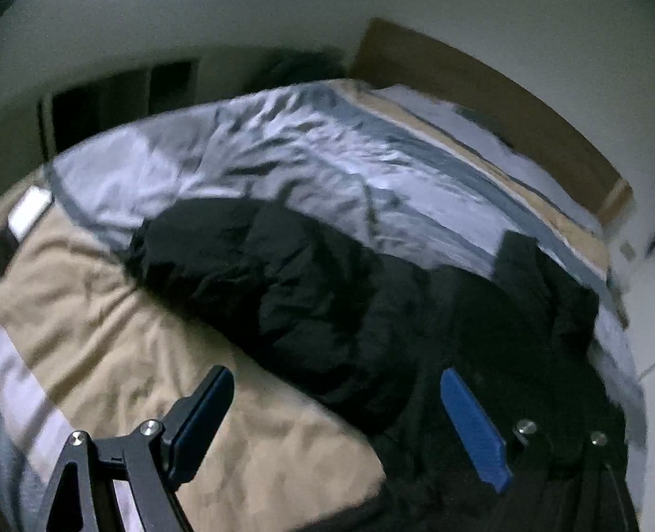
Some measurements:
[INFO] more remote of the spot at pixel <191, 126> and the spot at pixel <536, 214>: The spot at pixel <536, 214>
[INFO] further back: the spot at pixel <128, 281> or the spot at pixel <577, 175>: The spot at pixel <577, 175>
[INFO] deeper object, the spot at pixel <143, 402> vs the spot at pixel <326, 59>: The spot at pixel <326, 59>
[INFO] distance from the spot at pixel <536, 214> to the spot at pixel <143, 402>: 1378 millimeters
